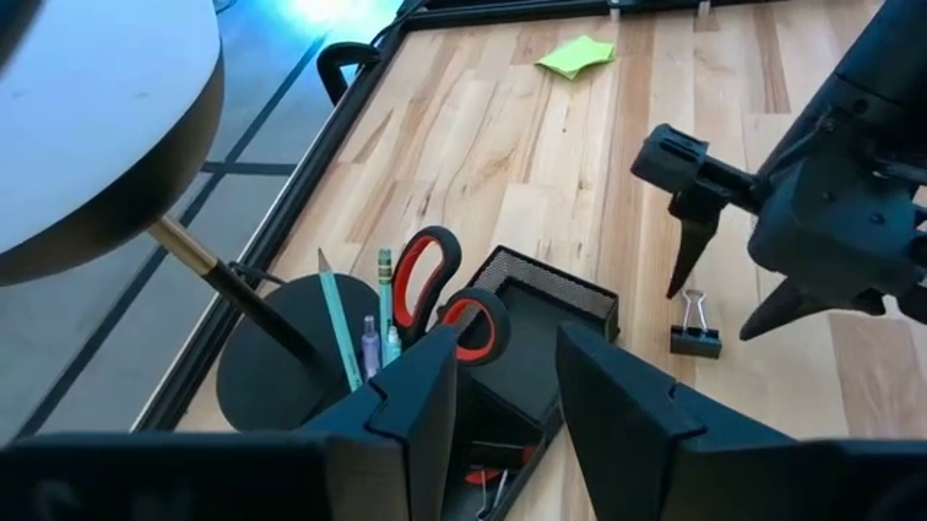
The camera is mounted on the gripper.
lateral correction for the black plastic organizer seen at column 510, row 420: right
estimated depth of the black plastic organizer (cm): 33.1
